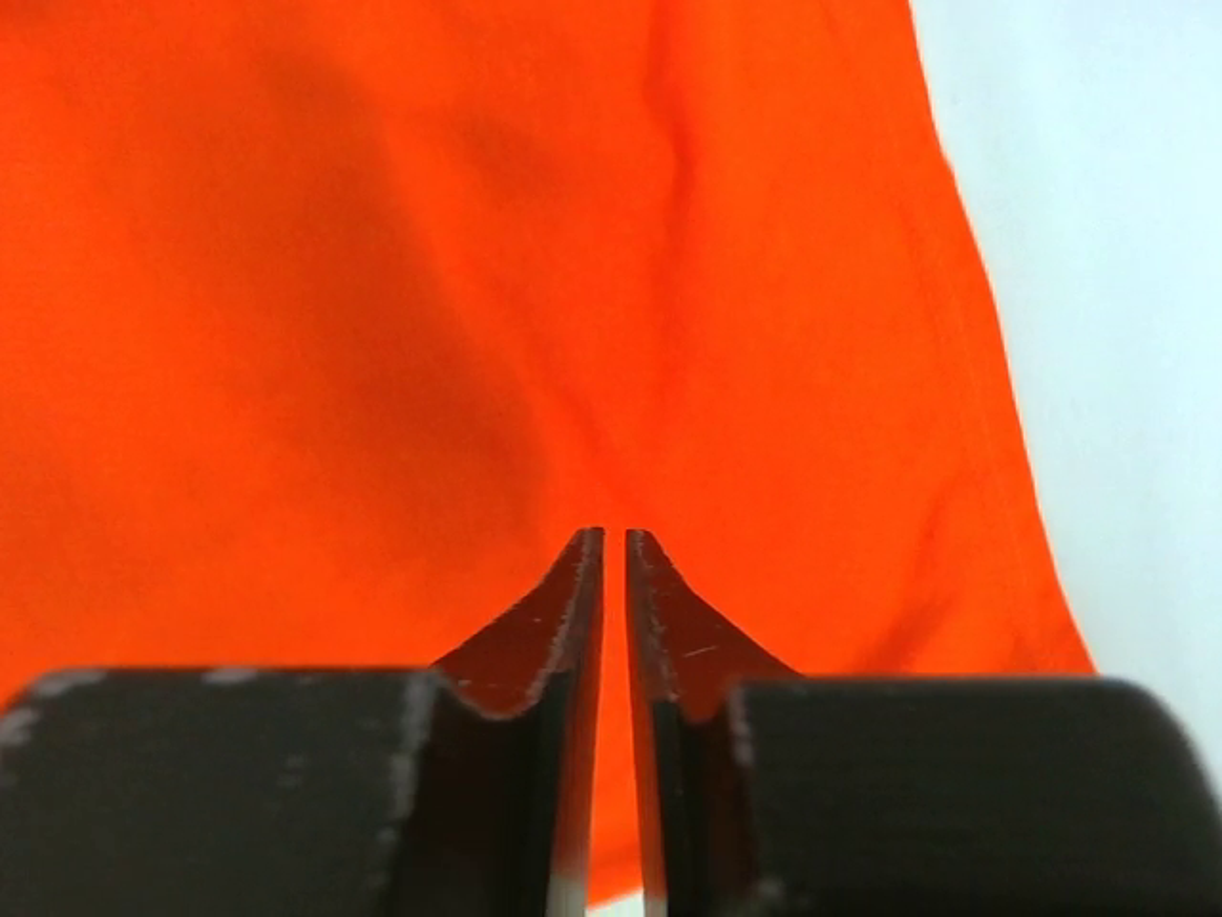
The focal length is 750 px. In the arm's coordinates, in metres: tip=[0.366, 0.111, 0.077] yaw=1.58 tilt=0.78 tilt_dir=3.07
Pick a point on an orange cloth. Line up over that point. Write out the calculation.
Orange cloth: pixel (388, 295)
Where the gripper would land: (598, 499)
Offset right in the image ≈ -0.055 m
Offset up in the image ≈ 0.057 m
Image right, in the arm's axes = (cos(yaw), sin(yaw)) = (cos(1.58), sin(1.58)) = (-0.009, 1.000)
Image up, in the arm's axes = (-sin(yaw), cos(yaw)) = (-1.000, -0.009)
Move = offset right * image right + offset up * image up = -0.055 * (-0.009, 1.000) + 0.057 * (-1.000, -0.009) = (-0.057, -0.056) m
Target = tip + move = (0.366, 0.111) + (-0.057, -0.056) = (0.309, 0.055) m
Length of the move = sqrt((-0.057)^2 + (-0.056)^2) = 0.080 m
Lined up before moving (within 0.02 m)? 0.080 >= 0.02, so no
